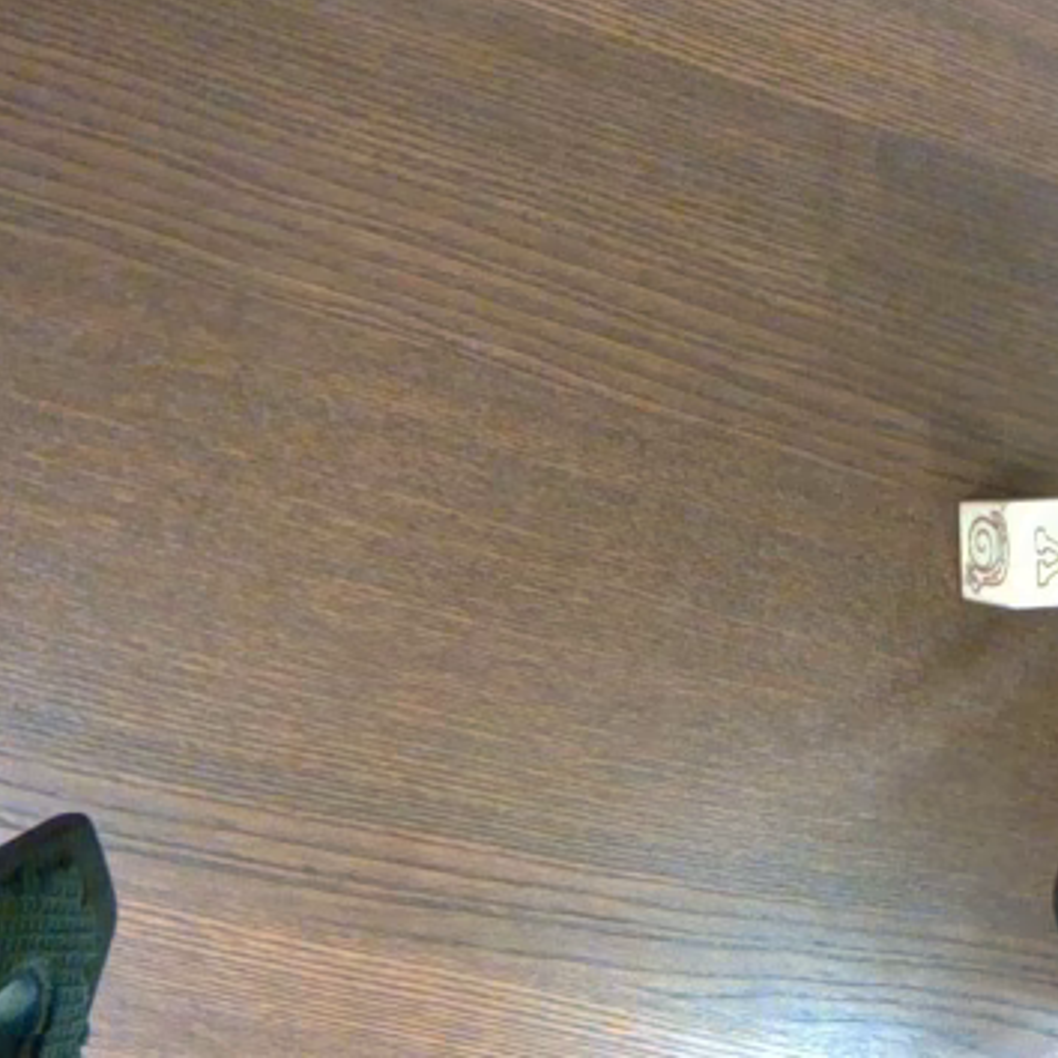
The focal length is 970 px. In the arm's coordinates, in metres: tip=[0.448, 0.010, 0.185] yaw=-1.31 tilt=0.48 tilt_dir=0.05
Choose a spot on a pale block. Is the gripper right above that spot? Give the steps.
Pale block: at (1038, 563)
Spot straight below the gripper: (517, 644)
Offset right in the image ≈ 0.146 m
Offset up in the image ≈ 0.026 m
Image right, in the arm's axes = (cos(yaw), sin(yaw)) = (cos(-1.31), sin(-1.31)) = (0.258, -0.966)
Image up, in the arm's axes = (-sin(yaw), cos(yaw)) = (0.966, 0.258)
Move = offset right × image right + offset up × image up = 0.146 × (0.258, -0.966) + 0.026 × (0.966, 0.258) = (0.063, -0.134) m
Target = tip + move = (0.448, 0.010) + (0.063, -0.134) = (0.511, -0.124) m
Length of the move = √(0.063² + (-0.134)²) = 0.148 m
Lined up (within 0.02 m)? 0.148 ≥ 0.02, so no
